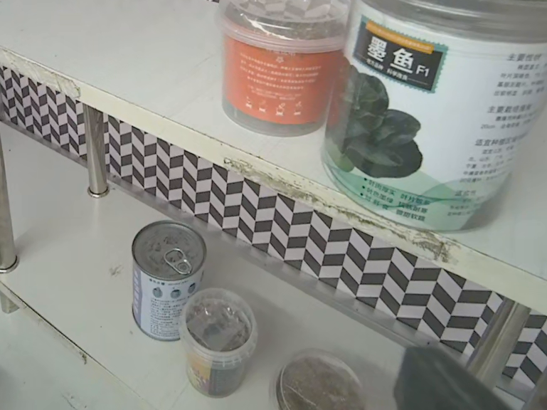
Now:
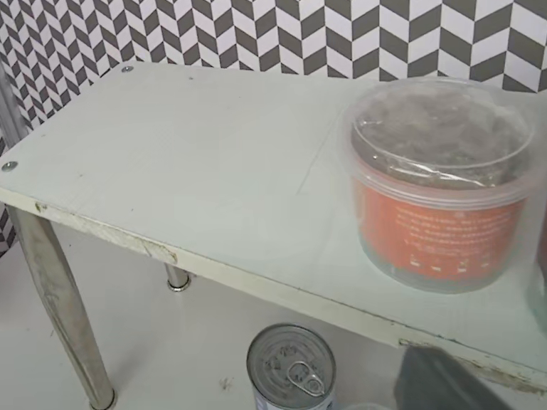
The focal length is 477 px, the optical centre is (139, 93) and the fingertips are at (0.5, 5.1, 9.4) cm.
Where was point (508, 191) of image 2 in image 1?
[315, 43]
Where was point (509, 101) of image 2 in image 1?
out of view
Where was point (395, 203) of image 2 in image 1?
[240, 46]
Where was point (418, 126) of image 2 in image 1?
[269, 1]
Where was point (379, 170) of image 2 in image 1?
[234, 22]
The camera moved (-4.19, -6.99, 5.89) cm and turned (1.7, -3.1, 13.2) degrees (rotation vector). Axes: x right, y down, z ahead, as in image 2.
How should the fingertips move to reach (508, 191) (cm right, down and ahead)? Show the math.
In image 1: (315, 43)
Lens distortion: small
With the camera's turn undone = (315, 43) rotated by (-1.7, 3.1, -13.2) degrees = (329, 14)
Disparity in x = 329 - 508 = -179 px
Pixels from centre = 329 - 139 = 190 px
Depth = (focal length * move right - pixels from centre * move ahead) / disparity = (477 * (-4.19) - 190 * 5.89) / (-179) = (-1998.63 - 1119.1) / (-179) = -3117.73 / (-179) = 17.4 cm
Right of the camera ~ 13.4 cm
Down from the camera ~ 3.3 cm
From the fingertips = (right, down, depth) - fingertips = (13.4, 3.3, 17.4) - (0.5, 5.1, 9.4) = (12.9, -1.8, 8.0) cm
If I closed now, would that point be between the fingertips? no
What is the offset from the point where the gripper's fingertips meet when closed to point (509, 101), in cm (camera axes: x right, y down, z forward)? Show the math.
In image 1: out of view, so can't triangulate
Depth by eye ~ 20.5 cm
Right of the camera = (x - centre x) * depth / focal length = (509 - 139) * 20.5 / 477 = 15.9 cm
Down from the camera = (y - centre y) * depth / focal length = (101 - 93) * 20.5 / 477 = 0.3 cm
From the fingertips = (right, down, depth) - fingertips = (15.9, 0.3, 20.5) - (0.5, 5.1, 9.4) = (15.4, -4.8, 11.1) cm
If I closed now, would that point be between the fingertips? no
